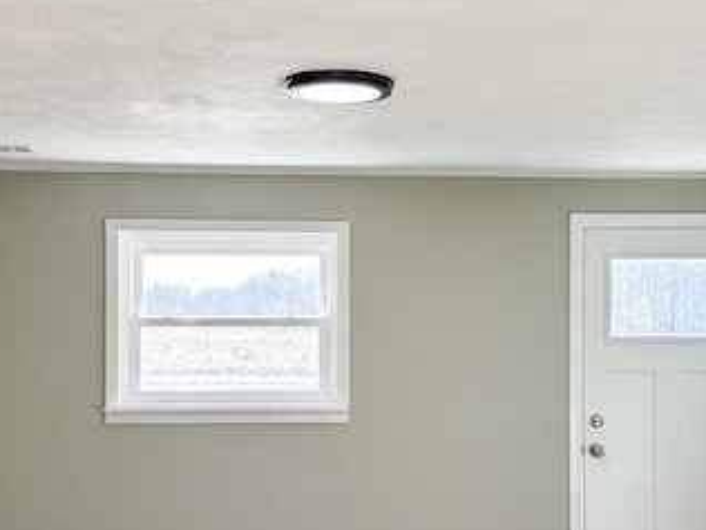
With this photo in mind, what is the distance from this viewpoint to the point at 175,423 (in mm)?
4902

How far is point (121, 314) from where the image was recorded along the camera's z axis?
4937mm

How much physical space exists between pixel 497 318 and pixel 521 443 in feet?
2.03

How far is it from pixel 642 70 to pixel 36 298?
3.10m

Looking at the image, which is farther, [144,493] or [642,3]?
[144,493]

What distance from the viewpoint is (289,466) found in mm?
4920

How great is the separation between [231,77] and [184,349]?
2189 mm

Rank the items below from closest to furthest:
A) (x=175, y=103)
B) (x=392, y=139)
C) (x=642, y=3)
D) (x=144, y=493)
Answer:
(x=642, y=3)
(x=175, y=103)
(x=392, y=139)
(x=144, y=493)

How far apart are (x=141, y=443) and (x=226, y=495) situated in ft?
1.54

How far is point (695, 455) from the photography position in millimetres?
4951

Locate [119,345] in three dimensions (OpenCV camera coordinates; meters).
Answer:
(-1.10, 0.38, 4.92)

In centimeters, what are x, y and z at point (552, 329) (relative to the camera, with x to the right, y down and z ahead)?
(98, 32, 500)

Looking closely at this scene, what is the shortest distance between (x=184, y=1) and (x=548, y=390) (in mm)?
3156

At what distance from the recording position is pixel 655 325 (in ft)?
16.4

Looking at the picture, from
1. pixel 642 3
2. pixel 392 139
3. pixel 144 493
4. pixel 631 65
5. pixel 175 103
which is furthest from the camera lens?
pixel 144 493

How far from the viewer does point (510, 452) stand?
495 centimetres

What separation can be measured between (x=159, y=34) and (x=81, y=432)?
274 centimetres

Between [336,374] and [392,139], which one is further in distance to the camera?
[336,374]

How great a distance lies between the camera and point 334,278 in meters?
5.00

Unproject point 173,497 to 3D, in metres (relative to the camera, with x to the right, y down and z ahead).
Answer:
(-0.85, 1.11, 4.89)

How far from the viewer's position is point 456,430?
16.3ft

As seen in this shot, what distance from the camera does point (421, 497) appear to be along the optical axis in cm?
493
